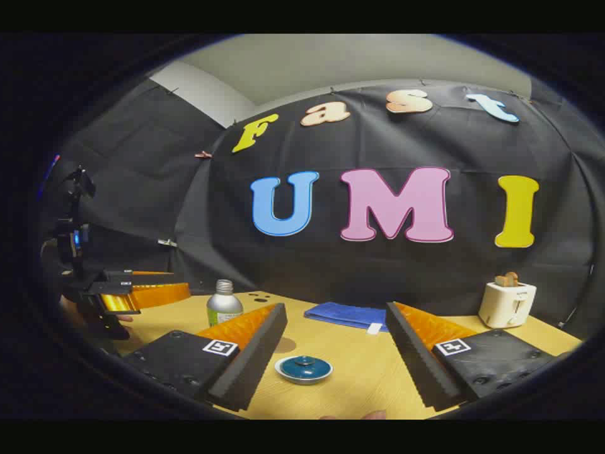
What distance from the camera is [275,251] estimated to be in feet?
2.465

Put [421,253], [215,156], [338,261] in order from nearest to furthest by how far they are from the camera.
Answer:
[421,253]
[338,261]
[215,156]

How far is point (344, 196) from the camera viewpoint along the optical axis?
1.997ft

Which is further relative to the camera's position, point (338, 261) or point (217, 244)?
point (217, 244)

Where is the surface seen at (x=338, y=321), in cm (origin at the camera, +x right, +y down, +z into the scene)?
(9.4, 31.4, 48.7)

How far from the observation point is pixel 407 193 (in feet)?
1.636

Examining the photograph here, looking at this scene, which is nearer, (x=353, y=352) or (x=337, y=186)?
(x=353, y=352)

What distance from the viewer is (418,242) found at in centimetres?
48.0

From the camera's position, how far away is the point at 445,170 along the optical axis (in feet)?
1.410

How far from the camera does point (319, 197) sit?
65.7 cm

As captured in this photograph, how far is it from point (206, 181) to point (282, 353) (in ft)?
2.731

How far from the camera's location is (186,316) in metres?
0.461

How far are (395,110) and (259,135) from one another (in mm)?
644

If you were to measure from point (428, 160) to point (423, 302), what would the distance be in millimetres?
511

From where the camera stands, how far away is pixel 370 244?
0.560 m

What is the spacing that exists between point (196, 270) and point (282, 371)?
29.17 inches

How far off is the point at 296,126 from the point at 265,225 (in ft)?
1.681

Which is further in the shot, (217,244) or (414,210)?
(217,244)

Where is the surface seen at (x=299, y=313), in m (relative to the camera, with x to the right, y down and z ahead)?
(-0.020, 0.321, 0.576)

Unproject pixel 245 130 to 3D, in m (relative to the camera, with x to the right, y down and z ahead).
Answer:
(-0.343, -0.607, 0.874)

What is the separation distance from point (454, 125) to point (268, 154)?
77.7 cm

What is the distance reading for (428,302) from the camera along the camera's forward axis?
0.445 m

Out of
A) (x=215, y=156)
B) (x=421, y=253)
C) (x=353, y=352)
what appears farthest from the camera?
(x=215, y=156)
